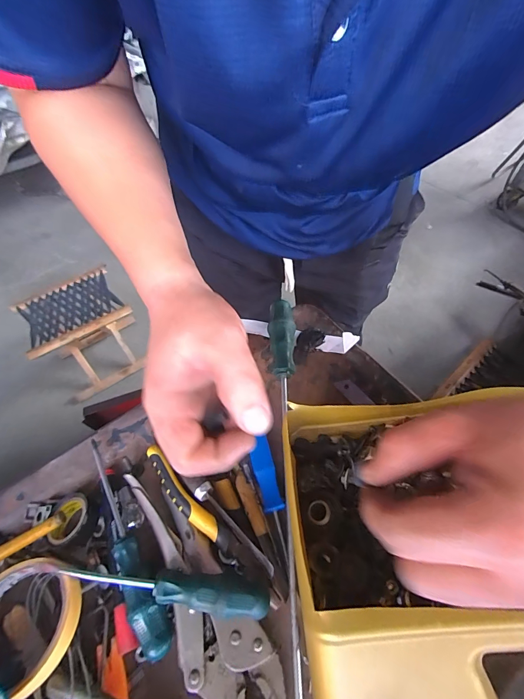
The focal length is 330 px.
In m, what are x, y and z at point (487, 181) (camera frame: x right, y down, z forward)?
(1.235, -0.922, 1.817)

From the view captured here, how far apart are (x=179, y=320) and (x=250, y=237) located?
298 mm

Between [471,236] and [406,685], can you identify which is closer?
[406,685]

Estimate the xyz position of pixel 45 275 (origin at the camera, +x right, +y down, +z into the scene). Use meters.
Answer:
(-1.067, -0.363, 1.628)

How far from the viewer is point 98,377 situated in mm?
1231

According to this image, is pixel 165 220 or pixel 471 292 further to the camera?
pixel 471 292

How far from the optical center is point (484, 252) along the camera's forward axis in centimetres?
159.1

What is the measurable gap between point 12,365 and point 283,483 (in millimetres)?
1464

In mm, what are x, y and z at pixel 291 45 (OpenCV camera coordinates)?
(15, -152, 165)

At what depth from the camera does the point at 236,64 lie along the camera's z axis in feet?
0.577

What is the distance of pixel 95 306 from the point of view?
1.064 meters

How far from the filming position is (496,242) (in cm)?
164.6

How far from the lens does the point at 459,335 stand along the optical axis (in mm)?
1297

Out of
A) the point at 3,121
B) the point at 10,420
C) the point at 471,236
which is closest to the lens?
the point at 10,420

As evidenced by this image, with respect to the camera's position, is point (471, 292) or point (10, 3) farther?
point (471, 292)

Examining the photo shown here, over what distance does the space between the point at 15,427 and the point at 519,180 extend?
246.0 centimetres

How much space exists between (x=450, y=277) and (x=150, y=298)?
5.146 feet

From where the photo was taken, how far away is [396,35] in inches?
6.46

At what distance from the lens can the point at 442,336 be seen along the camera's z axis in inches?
51.33

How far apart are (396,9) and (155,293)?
0.203 m

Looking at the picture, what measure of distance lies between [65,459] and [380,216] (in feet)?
1.628

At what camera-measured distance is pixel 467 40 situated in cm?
16.9

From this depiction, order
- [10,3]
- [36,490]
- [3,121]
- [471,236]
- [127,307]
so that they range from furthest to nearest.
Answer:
1. [471,236]
2. [3,121]
3. [127,307]
4. [36,490]
5. [10,3]
